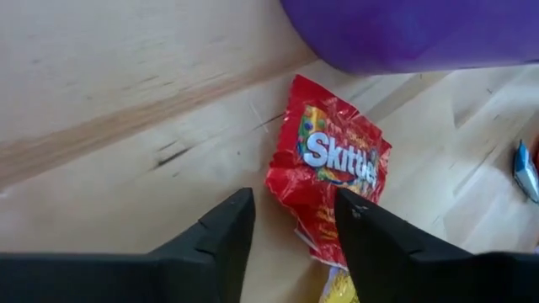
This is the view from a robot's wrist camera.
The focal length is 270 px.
the red candy packet horizontal side vs hand - right
remaining end effector advance to the red candy packet - 1.2 cm
the red candy packet offset above or below gripper aim (wrist camera) - up: 1.6 cm
